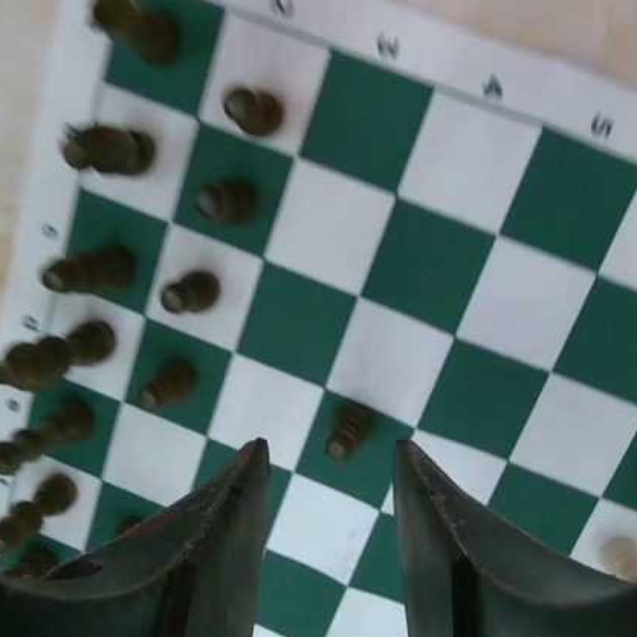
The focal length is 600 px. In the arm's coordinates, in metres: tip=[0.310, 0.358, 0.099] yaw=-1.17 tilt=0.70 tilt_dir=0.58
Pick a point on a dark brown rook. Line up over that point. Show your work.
Dark brown rook: at (148, 31)
Spot straight below the gripper: (364, 389)
Error right in the image ≈ -0.067 m
Error up in the image ≈ 0.117 m
Image right, in the arm's axes = (cos(yaw), sin(yaw)) = (cos(-1.17), sin(-1.17)) = (0.390, -0.921)
Image up, in the arm's axes = (-sin(yaw), cos(yaw)) = (0.921, 0.390)
Move = error right × image right + error up × image up = -0.067 × (0.390, -0.921) + 0.117 × (0.921, 0.390) = (0.082, 0.107) m
New position = tip + move = (0.310, 0.358) + (0.082, 0.107) = (0.392, 0.465) m
Length of the move = √(0.082² + 0.107²) = 0.135 m
Lined up before moving (within 0.02 m)? 0.135 ≥ 0.02, so no
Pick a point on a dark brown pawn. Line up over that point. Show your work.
Dark brown pawn: at (352, 420)
Spot straight below the gripper: (364, 389)
Error right in the image ≈ -0.003 m
Error up in the image ≈ -0.010 m
Image right, in the arm's axes = (cos(yaw), sin(yaw)) = (cos(-1.17), sin(-1.17)) = (0.390, -0.921)
Image up, in the arm's axes = (-sin(yaw), cos(yaw)) = (0.921, 0.390)
Move = error right × image right + error up × image up = -0.003 × (0.390, -0.921) + (-0.010) × (0.921, 0.390) = (-0.010, -0.001) m
New position = tip + move = (0.310, 0.358) + (-0.010, -0.001) = (0.300, 0.357) m
Length of the move = √((-0.010)² + (-0.001)²) = 0.010 m
Lined up before moving (within 0.02 m)? 0.010 < 0.02, so yes
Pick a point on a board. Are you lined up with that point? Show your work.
Board: at (494, 248)
Spot straight below the gripper: (364, 389)
Error right in the image ≈ 0.044 m
Error up in the image ≈ 0.052 m
Image right, in the arm's axes = (cos(yaw), sin(yaw)) = (cos(-1.17), sin(-1.17)) = (0.390, -0.921)
Image up, in the arm's axes = (-sin(yaw), cos(yaw)) = (0.921, 0.390)
Move = error right × image right + error up × image up = 0.044 × (0.390, -0.921) + 0.052 × (0.921, 0.390) = (0.065, -0.020) m
New position = tip + move = (0.310, 0.358) + (0.065, -0.020) = (0.375, 0.338) m
Length of the move = √(0.065² + (-0.020)²) = 0.068 m
Lined up (within 0.02 m)? 0.068 ≥ 0.02, so no
